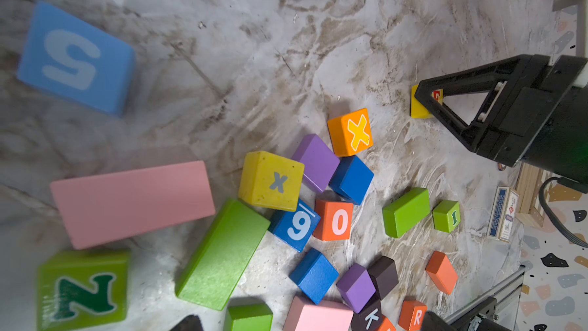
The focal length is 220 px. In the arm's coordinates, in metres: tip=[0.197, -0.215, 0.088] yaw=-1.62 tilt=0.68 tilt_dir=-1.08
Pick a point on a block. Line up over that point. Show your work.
Block: pixel (77, 64)
Where the gripper would land: (249, 260)
Error right in the picture: about -0.073 m
Error up in the picture: about 0.103 m
Picture right, in the arm's axes = (cos(yaw), sin(yaw)) = (cos(-1.62), sin(-1.62)) = (-0.049, -0.999)
Picture up, in the arm's axes = (-sin(yaw), cos(yaw)) = (0.999, -0.049)
Move = error right * picture right + error up * picture up = -0.073 * (-0.049, -0.999) + 0.103 * (0.999, -0.049) = (0.106, 0.068) m
New position = tip + move = (0.197, -0.215) + (0.106, 0.068) = (0.303, -0.147) m
Distance to move = sqrt(0.106^2 + 0.068^2) = 0.126 m
Lined up before the move (within 0.02 m)? 0.126 >= 0.02, so no
